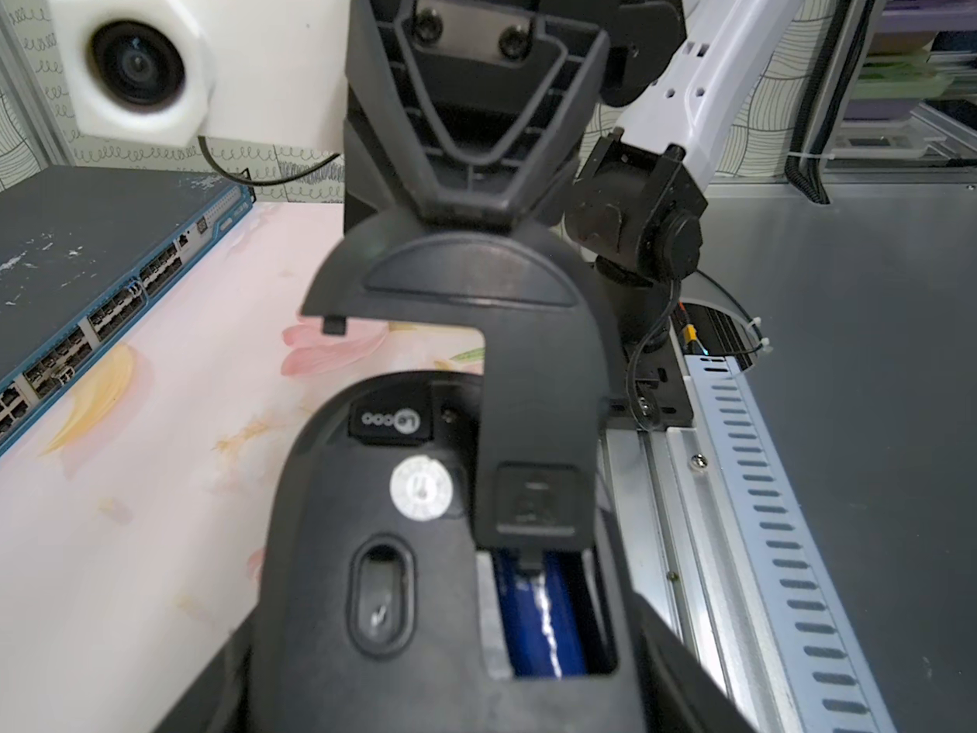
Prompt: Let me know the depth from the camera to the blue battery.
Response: 70 millimeters

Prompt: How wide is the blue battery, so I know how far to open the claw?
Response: 10 millimeters

